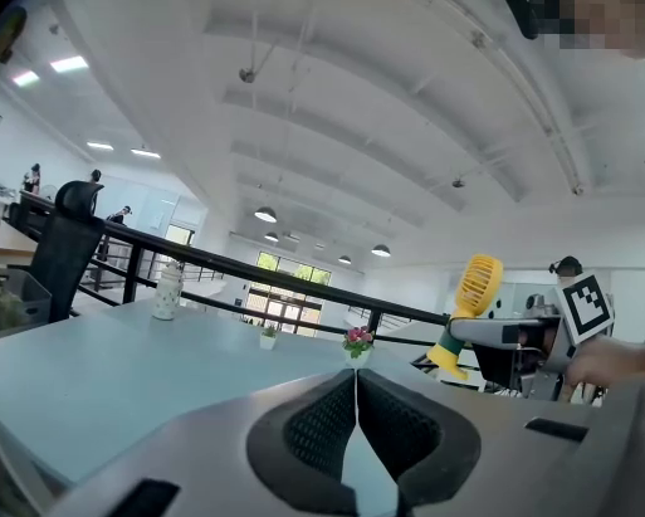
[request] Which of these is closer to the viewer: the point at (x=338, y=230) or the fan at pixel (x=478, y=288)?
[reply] fan at pixel (x=478, y=288)
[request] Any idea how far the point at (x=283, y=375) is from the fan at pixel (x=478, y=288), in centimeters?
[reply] 49
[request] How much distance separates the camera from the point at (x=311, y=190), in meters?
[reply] 5.26
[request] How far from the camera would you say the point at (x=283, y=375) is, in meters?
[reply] 0.45
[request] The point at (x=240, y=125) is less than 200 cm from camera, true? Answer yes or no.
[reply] no
